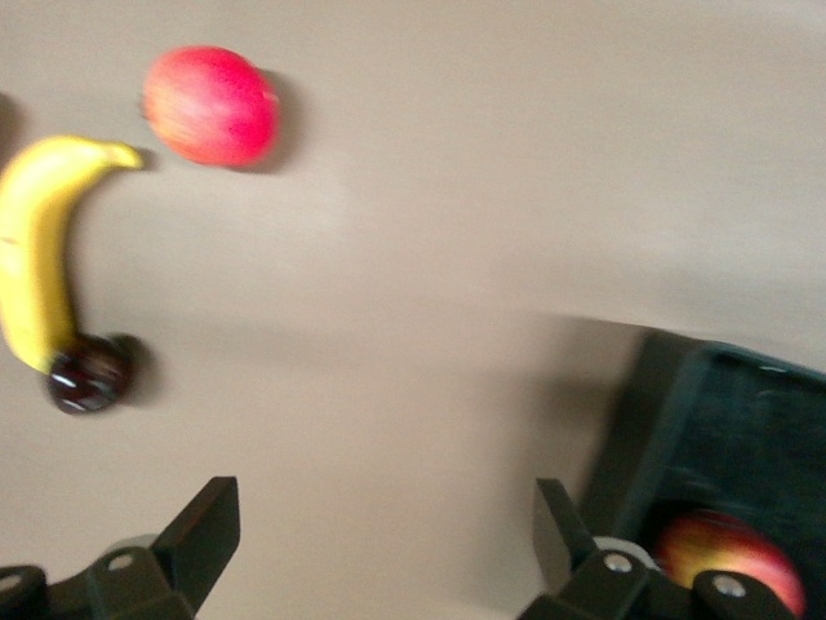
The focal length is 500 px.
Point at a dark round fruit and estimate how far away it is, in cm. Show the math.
Location: (88, 372)
Endpoints: (90, 336), (90, 411)
Span in pixels = 411 - 336 = 75 px
Actual span ≈ 5.6 cm
Depth = focal length × actual span / span in pixels = 500 × 5.6 / 75 = 37.3 cm
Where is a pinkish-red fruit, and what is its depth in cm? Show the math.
Location: (211, 105)
Endpoints: (143, 106), (278, 106)
Span in pixels = 278 - 143 = 135 px
Actual span ≈ 8.2 cm
Depth = focal length × actual span / span in pixels = 500 × 8.2 / 135 = 30.4 cm
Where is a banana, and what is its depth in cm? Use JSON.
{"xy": [41, 247], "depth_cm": 37.5}
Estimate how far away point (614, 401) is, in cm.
37.2
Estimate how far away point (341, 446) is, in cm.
40.0
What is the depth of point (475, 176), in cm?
35.8
